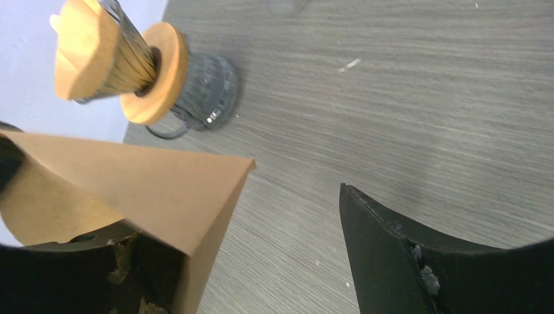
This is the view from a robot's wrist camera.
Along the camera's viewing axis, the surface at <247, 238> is 33.5cm out.
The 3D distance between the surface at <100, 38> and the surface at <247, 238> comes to 24.7cm.
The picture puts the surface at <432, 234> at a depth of 8.3cm.
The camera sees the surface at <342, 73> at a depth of 29.6cm.
